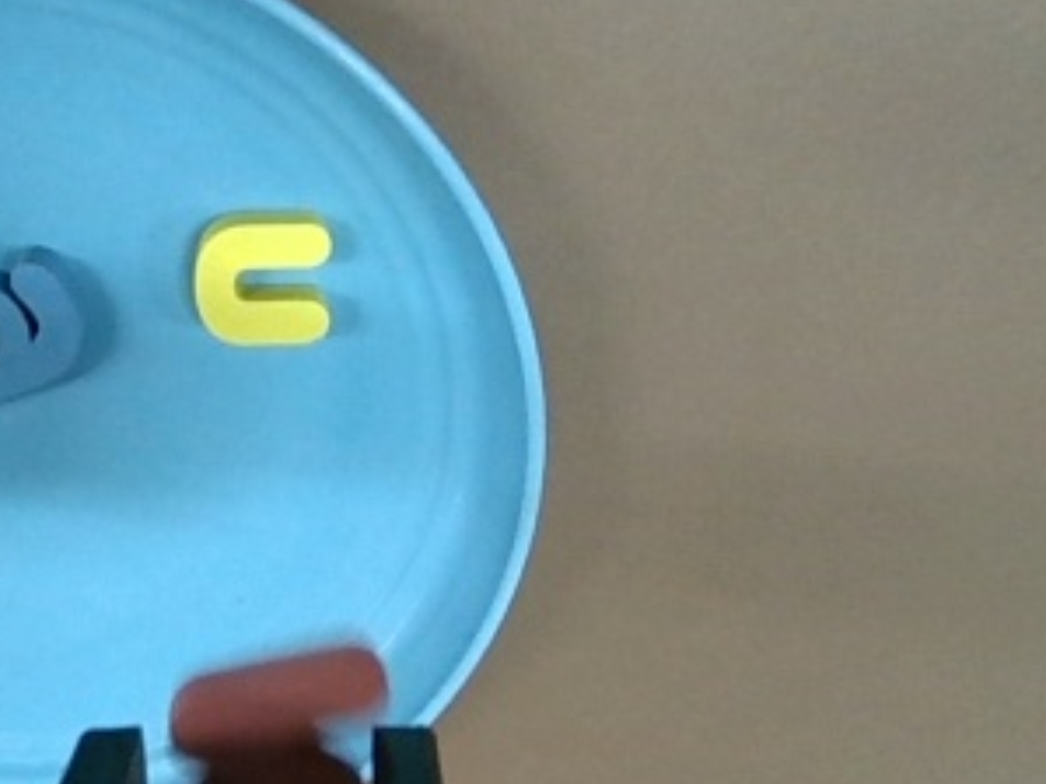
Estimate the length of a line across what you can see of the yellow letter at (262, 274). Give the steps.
Real span ~ 2.4 cm
Edge pixels: (262, 215), (262, 344)
Span in pixels = 344 - 215 = 129 px
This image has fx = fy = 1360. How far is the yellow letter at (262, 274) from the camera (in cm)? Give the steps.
Distance from the camera = focal length * real span / span in pixels = 1360 * 2.4 / 129 = 25.3 cm
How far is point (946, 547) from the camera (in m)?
0.284
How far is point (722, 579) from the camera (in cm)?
28.5
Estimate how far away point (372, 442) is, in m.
0.262
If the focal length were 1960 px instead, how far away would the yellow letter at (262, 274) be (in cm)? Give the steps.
Distance from the camera = focal length * real span / span in pixels = 1960 * 2.4 / 129 = 36.5 cm
